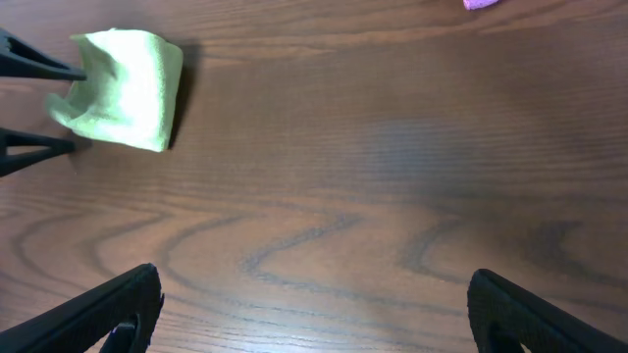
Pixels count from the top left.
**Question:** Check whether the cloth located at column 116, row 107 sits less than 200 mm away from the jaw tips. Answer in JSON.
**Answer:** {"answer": false}

